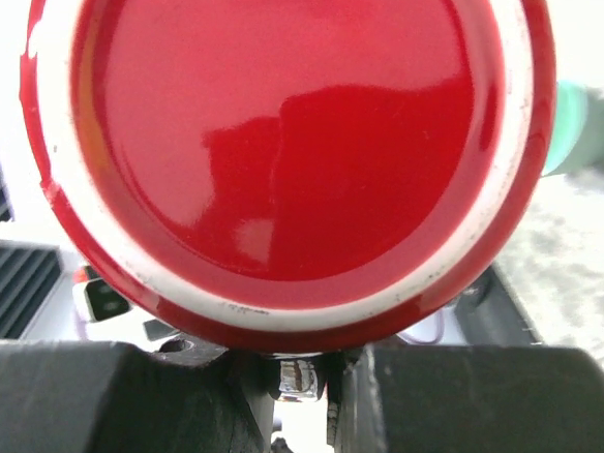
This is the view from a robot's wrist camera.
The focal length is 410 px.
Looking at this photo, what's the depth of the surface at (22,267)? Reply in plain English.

In camera coordinates, the surface at (22,267) has a depth of 104.9 in.

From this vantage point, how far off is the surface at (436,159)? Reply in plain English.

In this image, the depth of the surface at (436,159) is roughly 2.9 in.

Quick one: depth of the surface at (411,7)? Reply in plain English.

The surface at (411,7) is at a depth of 2.7 in.

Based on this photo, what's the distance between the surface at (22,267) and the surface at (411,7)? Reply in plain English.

The surface at (22,267) and the surface at (411,7) sit about 125.5 in from each other.

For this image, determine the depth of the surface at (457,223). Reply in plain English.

From the viewpoint of this photo, the surface at (457,223) is 2.8 in away.

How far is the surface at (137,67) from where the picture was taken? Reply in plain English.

From the lens, the surface at (137,67) is about 2.8 in away.

